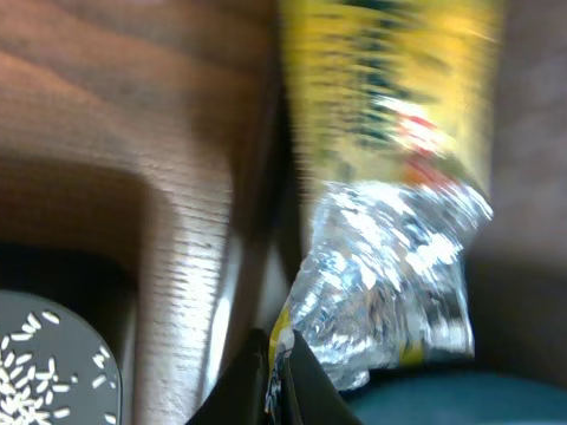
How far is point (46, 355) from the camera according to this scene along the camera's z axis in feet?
0.45

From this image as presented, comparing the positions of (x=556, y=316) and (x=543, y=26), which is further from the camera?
(x=556, y=316)

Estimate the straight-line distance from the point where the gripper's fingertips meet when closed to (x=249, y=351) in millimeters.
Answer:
19

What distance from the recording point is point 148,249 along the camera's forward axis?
131 millimetres

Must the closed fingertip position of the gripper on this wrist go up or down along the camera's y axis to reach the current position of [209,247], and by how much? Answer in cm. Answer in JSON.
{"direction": "up", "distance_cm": 2.2}

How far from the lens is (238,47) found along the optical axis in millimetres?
114

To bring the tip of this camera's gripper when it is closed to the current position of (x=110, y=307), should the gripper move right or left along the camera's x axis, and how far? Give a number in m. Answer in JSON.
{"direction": "left", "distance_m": 0.054}

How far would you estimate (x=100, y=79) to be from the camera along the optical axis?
0.11 m

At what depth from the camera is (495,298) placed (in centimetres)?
14.7

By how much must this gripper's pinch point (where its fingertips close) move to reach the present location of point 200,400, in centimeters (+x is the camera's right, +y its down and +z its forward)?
(-2.9, 4.2, 5.8)

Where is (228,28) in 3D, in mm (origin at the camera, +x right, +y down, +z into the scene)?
(-16, -54, 113)

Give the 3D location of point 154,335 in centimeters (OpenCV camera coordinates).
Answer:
(-4.9, 4.6, 14.2)

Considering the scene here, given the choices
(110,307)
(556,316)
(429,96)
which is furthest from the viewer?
(556,316)

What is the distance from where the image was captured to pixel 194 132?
12.1cm

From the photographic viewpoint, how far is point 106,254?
13.1cm

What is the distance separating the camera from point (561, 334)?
0.15m

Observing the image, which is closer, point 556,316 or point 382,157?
point 382,157

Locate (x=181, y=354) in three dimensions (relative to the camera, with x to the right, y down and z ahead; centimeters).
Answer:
(-3.9, 5.5, 14.5)

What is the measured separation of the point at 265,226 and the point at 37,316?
0.288ft

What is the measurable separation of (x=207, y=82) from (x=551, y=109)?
0.363 feet

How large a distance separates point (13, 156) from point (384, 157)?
0.377 ft

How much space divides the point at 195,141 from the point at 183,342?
7.6cm

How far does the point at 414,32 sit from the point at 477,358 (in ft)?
0.41

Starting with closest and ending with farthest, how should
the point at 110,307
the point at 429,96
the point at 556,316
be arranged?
the point at 429,96 < the point at 110,307 < the point at 556,316

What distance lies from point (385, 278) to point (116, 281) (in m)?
0.09

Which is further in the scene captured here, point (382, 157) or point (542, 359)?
point (542, 359)

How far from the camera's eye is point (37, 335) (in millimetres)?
135
